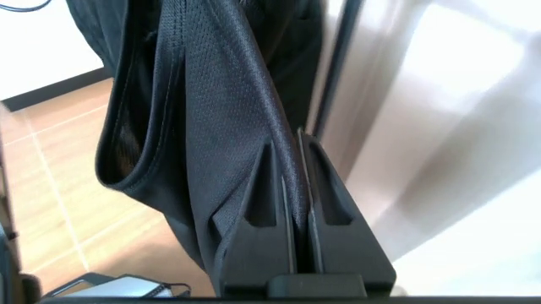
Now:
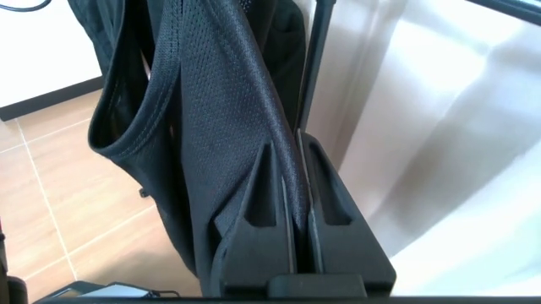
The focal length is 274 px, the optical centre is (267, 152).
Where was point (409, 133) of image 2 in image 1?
[430, 128]
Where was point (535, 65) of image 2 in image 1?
out of view
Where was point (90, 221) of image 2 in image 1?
[100, 213]
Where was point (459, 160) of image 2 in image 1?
[485, 158]
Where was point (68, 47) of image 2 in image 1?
[73, 37]
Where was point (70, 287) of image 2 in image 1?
[82, 279]
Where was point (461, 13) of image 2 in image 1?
out of view
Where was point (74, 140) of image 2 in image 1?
[82, 131]
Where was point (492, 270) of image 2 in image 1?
[515, 272]
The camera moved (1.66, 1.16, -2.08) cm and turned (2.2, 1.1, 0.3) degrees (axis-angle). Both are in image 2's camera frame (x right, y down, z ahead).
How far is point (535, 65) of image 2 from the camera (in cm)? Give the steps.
In image 1: out of view, so can't triangulate
Estimated depth ≈ 34.0 cm
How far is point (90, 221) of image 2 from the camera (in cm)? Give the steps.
In image 1: (100, 213)
Lens distortion: small
Corrected for the turn = (100, 213) rotated by (-2.2, -1.1, -0.3) degrees = (91, 226)
Disparity in y = 226 - 221 = 5 px, too small to triangulate
Estimated depth ≈ 118.9 cm
